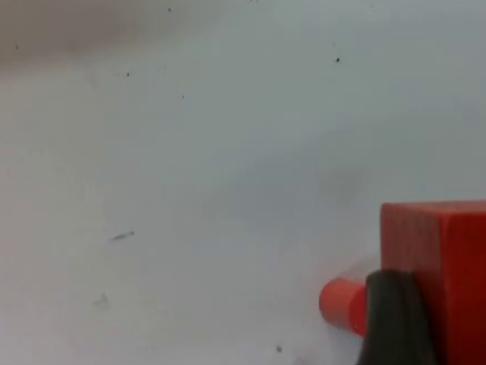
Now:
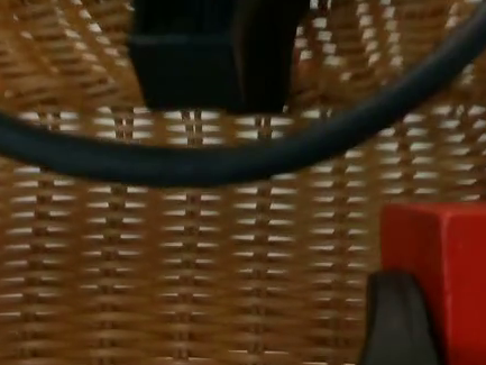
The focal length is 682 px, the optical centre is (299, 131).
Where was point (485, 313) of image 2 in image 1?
moved
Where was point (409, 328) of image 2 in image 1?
on the gripper
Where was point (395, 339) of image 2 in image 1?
on the gripper
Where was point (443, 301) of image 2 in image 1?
on the gripper
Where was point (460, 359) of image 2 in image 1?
on the gripper
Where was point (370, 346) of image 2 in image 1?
on the gripper
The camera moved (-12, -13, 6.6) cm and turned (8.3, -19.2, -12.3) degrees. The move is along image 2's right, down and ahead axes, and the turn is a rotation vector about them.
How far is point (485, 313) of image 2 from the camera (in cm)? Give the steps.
In image 1: it moved, so can't triangulate
Depth by eye ≈ 9.9 cm
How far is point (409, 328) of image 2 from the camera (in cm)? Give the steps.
In image 1: it moves with the camera, so can't triangulate
Depth by eye ≈ 9.1 cm
